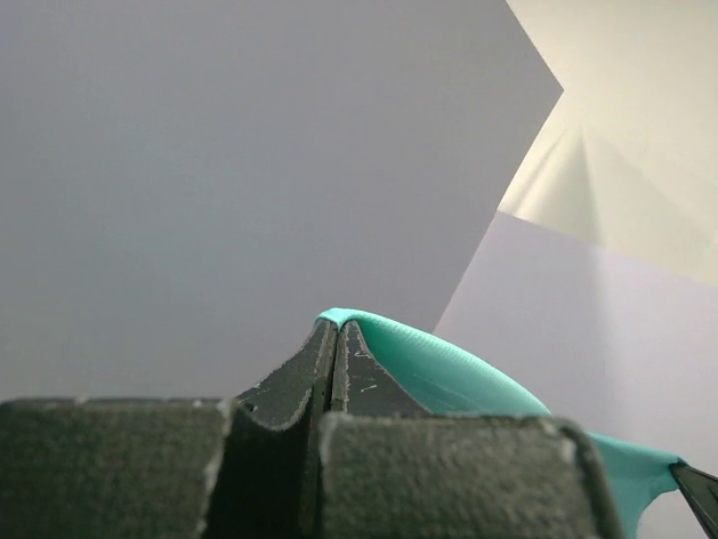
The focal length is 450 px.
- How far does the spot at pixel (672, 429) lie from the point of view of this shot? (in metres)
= 0.739
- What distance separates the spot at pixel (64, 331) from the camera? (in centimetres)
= 64.1
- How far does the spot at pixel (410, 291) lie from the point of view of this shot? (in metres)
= 1.012
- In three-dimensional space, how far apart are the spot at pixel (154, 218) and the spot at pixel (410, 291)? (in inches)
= 22.2
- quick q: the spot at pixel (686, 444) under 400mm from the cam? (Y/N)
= N
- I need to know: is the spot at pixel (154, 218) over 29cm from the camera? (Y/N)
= Y
